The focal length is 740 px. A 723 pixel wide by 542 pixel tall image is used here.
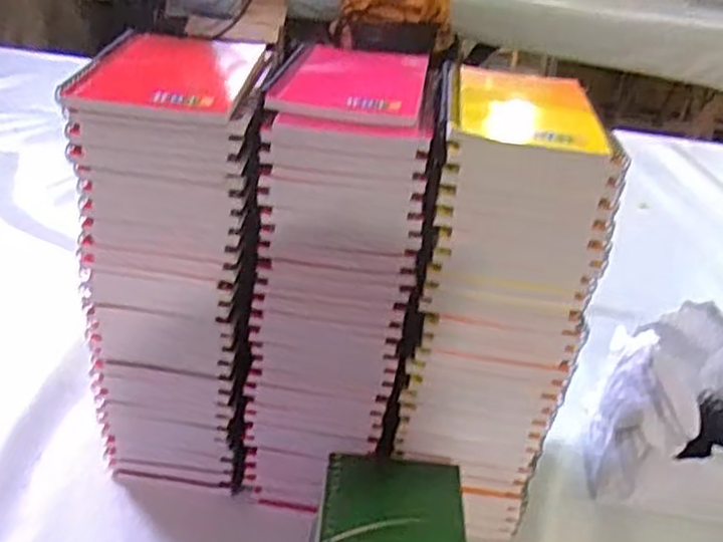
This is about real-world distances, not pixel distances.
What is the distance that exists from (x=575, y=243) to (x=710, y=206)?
71.9 centimetres

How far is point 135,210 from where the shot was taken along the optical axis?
0.391m

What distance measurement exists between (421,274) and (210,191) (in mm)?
123

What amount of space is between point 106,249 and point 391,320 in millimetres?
165

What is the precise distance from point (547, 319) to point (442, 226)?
82 millimetres

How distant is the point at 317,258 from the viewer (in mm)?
412

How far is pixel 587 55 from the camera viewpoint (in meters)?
2.461

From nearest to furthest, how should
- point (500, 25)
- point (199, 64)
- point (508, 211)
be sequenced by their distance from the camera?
1. point (508, 211)
2. point (199, 64)
3. point (500, 25)

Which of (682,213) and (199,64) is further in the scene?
(682,213)

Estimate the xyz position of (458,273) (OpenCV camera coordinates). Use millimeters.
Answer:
(53, 1, 403)

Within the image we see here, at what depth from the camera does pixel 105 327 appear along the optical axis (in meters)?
0.437

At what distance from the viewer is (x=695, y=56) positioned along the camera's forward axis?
90.70 inches

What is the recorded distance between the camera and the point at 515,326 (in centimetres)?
41.7

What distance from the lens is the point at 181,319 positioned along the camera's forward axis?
0.432 meters

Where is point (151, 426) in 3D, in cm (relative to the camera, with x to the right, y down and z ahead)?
(-13.8, 10.2, 48.4)

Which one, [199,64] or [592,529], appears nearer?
[199,64]

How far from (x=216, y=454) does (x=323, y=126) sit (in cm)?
24.2

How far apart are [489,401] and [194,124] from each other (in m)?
0.234

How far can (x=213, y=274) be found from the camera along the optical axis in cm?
41.6

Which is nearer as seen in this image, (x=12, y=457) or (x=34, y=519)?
(x=34, y=519)

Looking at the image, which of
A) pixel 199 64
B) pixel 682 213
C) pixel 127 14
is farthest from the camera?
pixel 127 14

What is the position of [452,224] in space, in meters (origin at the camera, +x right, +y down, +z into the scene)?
(0.048, -0.024, 0.386)

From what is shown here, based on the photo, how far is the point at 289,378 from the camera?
0.455 meters
